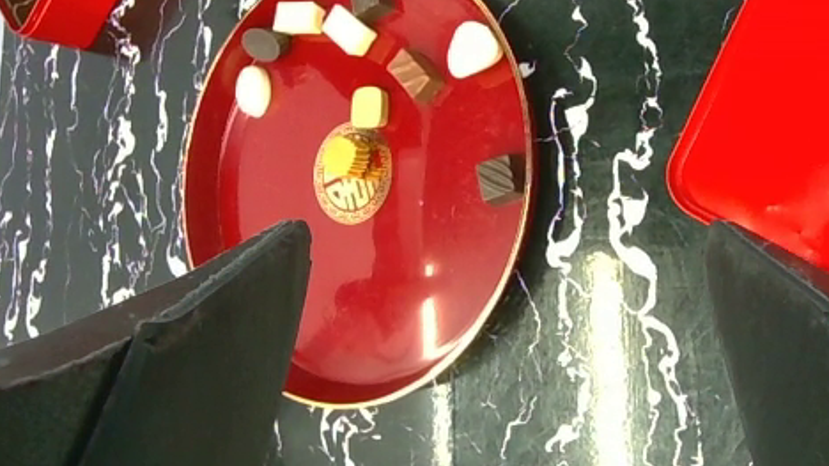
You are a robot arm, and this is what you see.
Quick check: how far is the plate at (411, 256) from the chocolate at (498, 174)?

About 8.9 cm.

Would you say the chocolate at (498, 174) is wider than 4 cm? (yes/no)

No.

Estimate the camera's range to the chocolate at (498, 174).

About 40.1 cm.

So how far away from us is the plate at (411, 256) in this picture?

About 44.4 cm.

